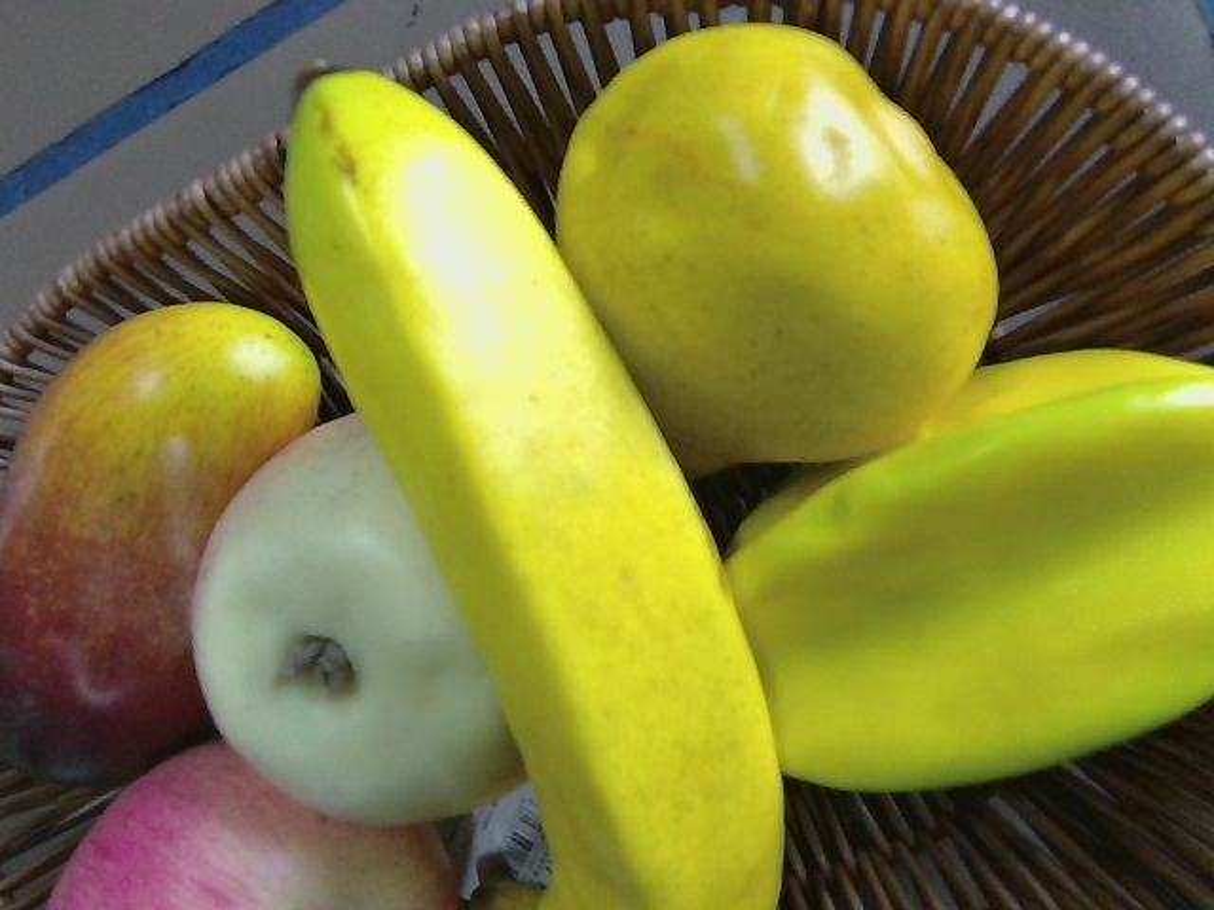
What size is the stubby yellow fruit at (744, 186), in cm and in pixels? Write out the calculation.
Actual span ≈ 7.3 cm
Endpoints: (663, 44), (891, 444)
Span in the image = √((891 - 663)² + (444 - 44)²) = 460 px
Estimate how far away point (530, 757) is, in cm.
12.8
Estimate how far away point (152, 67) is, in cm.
23.8
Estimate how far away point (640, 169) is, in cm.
12.9
